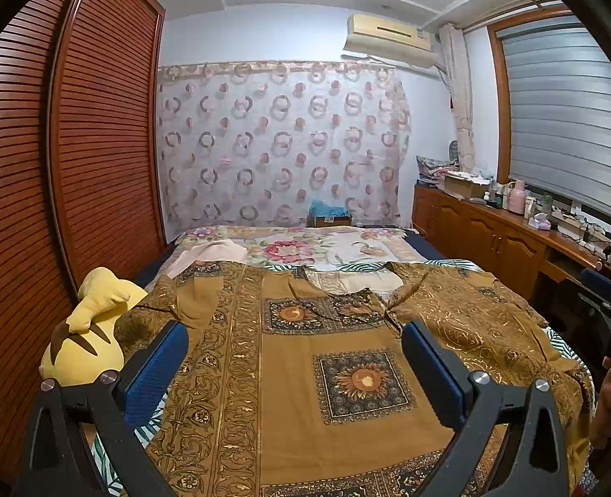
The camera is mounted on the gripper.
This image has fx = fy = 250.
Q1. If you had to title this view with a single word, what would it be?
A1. Laundry

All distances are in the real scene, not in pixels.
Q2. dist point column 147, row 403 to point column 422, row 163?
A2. The real-world distance between point column 147, row 403 and point column 422, row 163 is approximately 251.0 cm.

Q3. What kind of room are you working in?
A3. A bedroom

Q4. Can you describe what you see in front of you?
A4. I see a bedroom with a brown patterned garment spread out across a bed, and a yellow plush toy to its left. Behind it are floral bedding and a patterned curtain, with an air conditioner high on the wall. Louvered reddish-brown doors stand on the left, and a wooden cabinet with clutter on top runs along the right.

